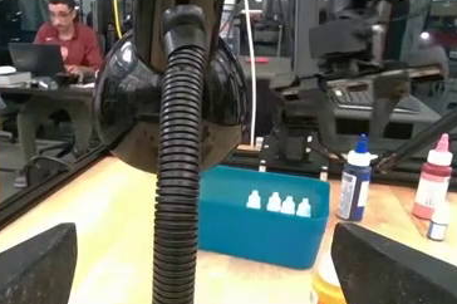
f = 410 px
Q: Tell the distance of the fingers tips to the box at (259, 235). (Unit: cm)
A: 35.2
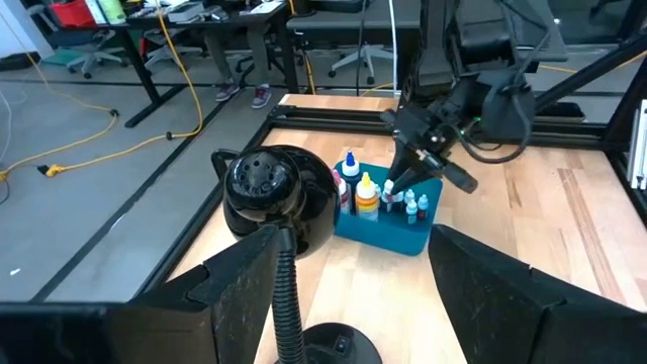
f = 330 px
Q: Tell the distance of the fingers tips to the teal box at (389, 234). (Unit: cm)
A: 39.7
